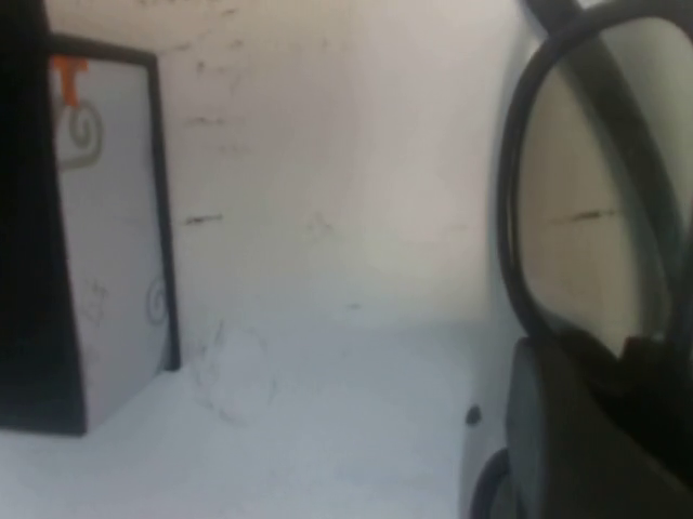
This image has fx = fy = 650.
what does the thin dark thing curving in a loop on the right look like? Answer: it looks like a cable or cord.
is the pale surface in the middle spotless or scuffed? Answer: scuffed, with dark marks
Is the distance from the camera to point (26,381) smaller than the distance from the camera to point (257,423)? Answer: yes
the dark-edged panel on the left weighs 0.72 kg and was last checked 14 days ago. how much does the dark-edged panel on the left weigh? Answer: the dark-edged panel weighs 0.72 kg.
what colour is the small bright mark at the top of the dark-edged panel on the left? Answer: the small bright mark is orange.
